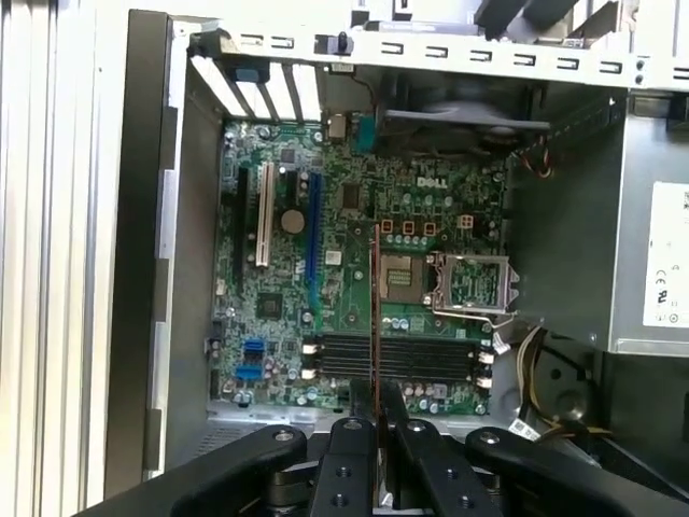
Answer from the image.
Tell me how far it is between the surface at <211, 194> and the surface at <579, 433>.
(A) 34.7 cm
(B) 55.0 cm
(A) 34.7 cm
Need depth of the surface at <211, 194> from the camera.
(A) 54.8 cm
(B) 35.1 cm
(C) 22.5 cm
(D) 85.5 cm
(B) 35.1 cm
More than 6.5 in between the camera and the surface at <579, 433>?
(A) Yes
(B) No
(A) Yes
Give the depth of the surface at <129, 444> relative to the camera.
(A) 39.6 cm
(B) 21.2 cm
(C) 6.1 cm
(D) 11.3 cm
(B) 21.2 cm
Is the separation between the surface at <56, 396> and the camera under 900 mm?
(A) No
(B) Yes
(B) Yes
